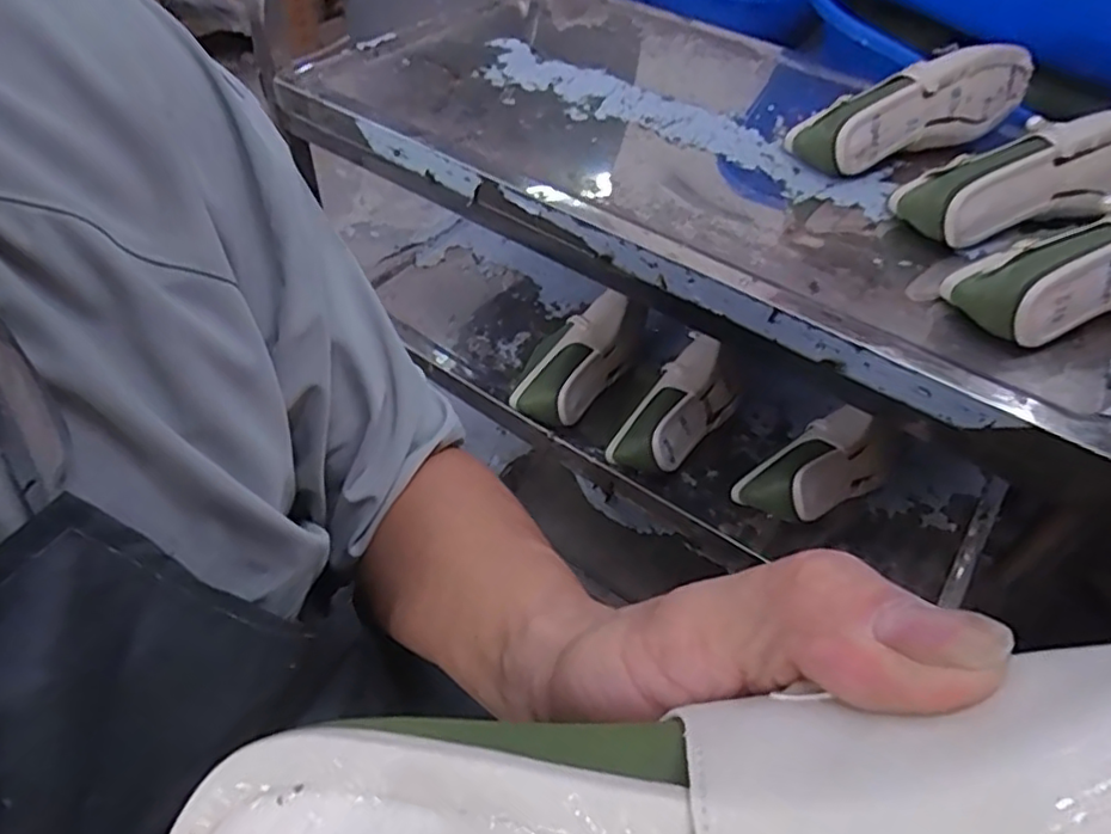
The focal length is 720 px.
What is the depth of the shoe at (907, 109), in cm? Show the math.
Opposite edges: (786, 149), (1033, 67)
True size across the line of sight ≈ 24.0 cm
Size in pixels = √((1033 − 786)² + (149 − 67)²) = 260 px
Distance = focal length × true size ÷ size in pixels = 720 × 24.0 ÷ 260 = 66.5 cm
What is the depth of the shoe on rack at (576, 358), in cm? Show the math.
Opposite edges: (630, 300), (525, 416)
True size across the line of sight ≈ 18.1 cm
Size in pixels = √((630 − 525)² + (416 − 300)²) = 156 px
Distance = focal length × true size ÷ size in pixels = 720 × 18.1 ÷ 156 = 83.5 cm
